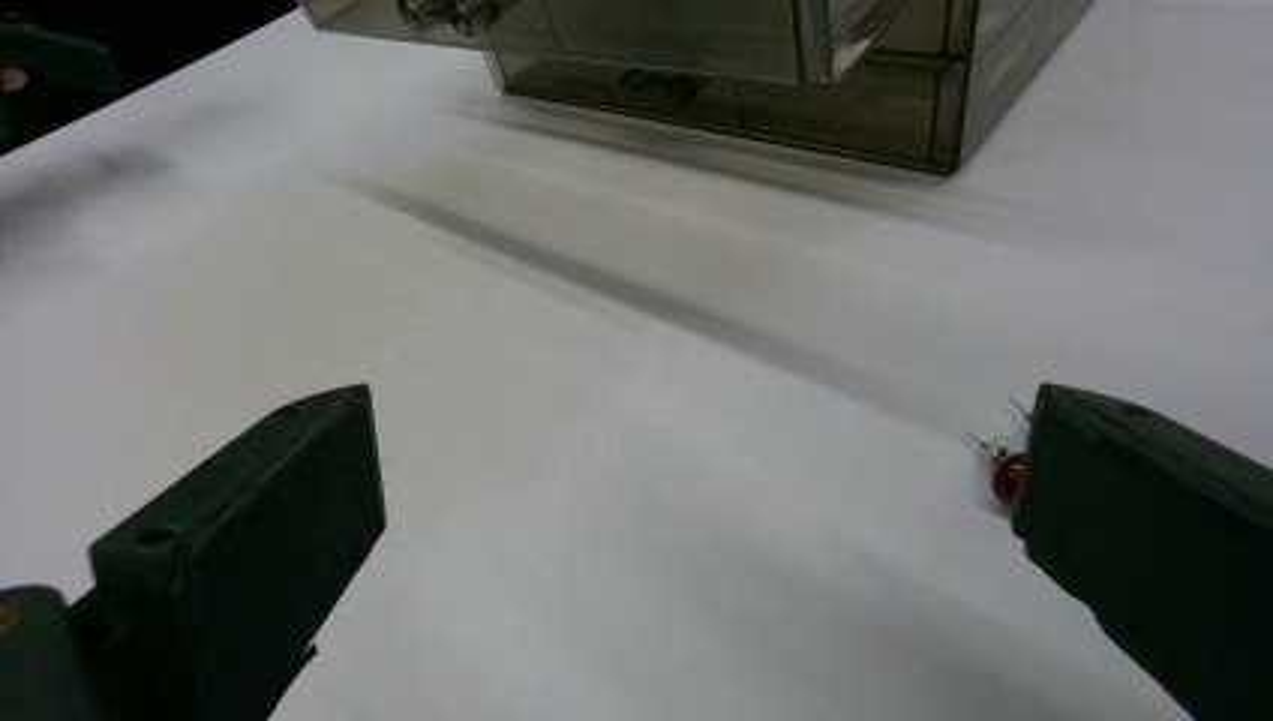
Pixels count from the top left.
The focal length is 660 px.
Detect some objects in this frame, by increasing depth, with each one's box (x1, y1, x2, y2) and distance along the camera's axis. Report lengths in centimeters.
1. small red component: [991, 454, 1024, 505]; 13.3 cm
2. small metal component: [967, 433, 1024, 505]; 13.6 cm
3. transparent plastic drawer box: [300, 0, 1090, 174]; 19.5 cm

